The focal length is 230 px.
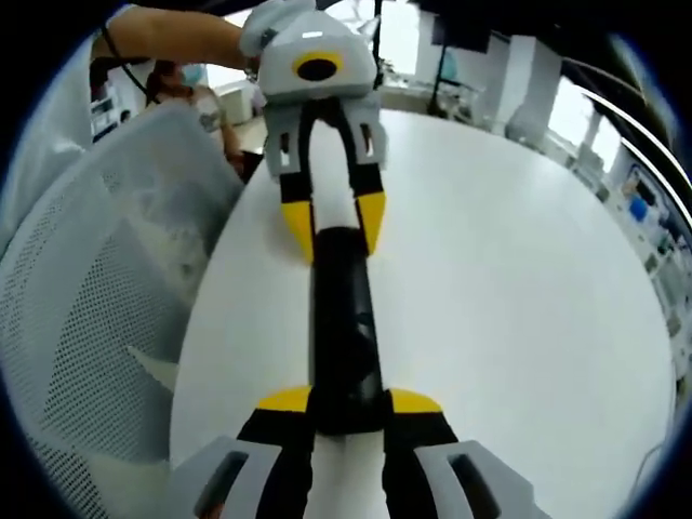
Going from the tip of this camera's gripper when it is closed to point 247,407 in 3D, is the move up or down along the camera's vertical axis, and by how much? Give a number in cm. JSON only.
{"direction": "down", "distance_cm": 2.2}

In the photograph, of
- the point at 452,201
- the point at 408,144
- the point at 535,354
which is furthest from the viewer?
the point at 408,144

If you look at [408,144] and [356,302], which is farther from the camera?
[408,144]

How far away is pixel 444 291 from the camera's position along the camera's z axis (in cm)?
16.7

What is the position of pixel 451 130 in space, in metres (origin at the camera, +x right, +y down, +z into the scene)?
(0.274, -0.394, 0.469)

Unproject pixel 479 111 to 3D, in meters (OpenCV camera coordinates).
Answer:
(1.333, -1.697, 1.573)

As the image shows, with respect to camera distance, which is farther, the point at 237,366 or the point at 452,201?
the point at 452,201

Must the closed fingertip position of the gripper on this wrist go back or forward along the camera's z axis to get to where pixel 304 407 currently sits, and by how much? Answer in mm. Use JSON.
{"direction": "back", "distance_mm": 44}

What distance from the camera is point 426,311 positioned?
0.16 metres

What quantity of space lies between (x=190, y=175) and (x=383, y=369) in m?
0.26

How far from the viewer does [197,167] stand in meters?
0.19

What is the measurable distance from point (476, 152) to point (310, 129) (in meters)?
0.40

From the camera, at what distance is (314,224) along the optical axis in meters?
0.18

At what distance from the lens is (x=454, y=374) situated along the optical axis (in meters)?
0.13

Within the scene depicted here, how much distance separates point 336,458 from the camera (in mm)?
98

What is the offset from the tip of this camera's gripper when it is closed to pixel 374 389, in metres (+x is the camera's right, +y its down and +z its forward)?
(0.003, 0.004, -0.017)

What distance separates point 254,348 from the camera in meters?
0.14

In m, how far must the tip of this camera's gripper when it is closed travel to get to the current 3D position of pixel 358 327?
0.03

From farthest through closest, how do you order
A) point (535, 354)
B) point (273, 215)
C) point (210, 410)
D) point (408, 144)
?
1. point (408, 144)
2. point (273, 215)
3. point (535, 354)
4. point (210, 410)

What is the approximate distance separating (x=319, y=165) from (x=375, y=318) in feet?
0.74

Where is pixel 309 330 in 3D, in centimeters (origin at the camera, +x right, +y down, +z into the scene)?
(-2.5, 3.4, 14.6)

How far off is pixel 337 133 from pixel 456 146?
0.810ft

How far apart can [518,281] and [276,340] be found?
21.6cm

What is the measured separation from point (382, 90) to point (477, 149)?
174.5cm

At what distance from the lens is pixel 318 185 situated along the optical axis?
247mm

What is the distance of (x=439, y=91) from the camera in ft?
4.59

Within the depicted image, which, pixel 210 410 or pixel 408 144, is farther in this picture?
pixel 408 144
